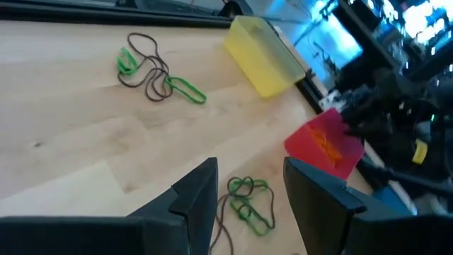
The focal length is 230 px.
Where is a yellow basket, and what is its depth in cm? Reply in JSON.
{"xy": [271, 67], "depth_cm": 48.5}
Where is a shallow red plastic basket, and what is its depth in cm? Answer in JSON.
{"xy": [304, 149], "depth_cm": 43.7}
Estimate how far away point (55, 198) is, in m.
0.215
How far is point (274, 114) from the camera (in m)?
0.507
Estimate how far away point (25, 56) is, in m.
0.263
